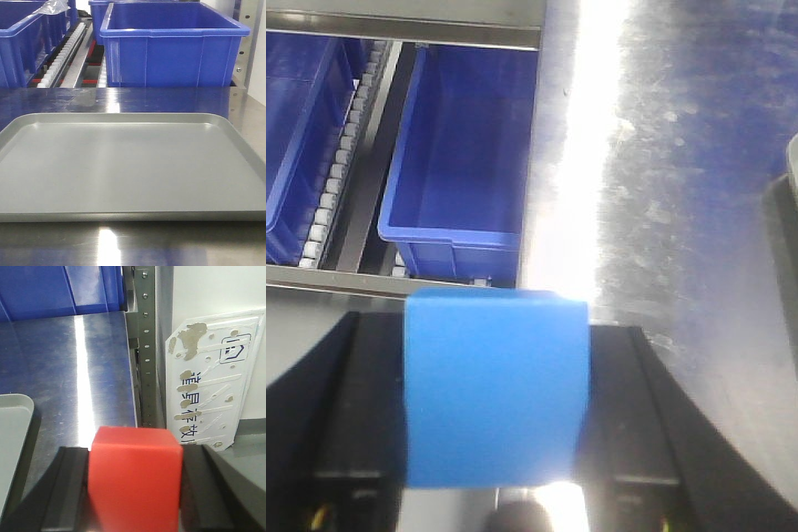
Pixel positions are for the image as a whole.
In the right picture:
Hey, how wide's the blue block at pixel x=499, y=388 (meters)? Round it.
0.03 meters.
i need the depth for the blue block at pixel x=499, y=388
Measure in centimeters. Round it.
10 centimeters.
